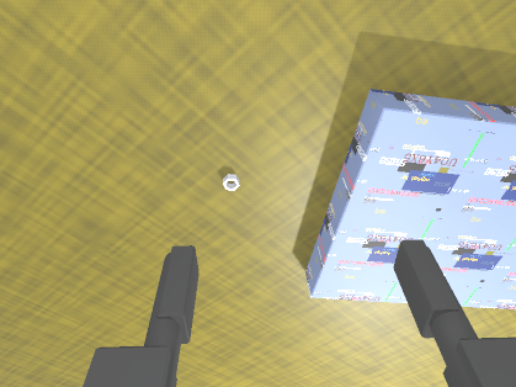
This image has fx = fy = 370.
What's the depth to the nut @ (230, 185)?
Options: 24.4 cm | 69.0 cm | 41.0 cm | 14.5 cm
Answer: 24.4 cm
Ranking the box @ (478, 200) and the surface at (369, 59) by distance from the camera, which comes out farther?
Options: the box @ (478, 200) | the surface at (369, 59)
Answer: the box @ (478, 200)
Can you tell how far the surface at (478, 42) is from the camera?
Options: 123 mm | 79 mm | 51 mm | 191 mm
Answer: 191 mm
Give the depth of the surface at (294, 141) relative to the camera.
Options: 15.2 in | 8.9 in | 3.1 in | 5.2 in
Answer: 8.9 in
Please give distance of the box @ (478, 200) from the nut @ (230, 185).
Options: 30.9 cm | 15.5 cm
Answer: 15.5 cm
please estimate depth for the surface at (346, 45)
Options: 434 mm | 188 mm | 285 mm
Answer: 188 mm
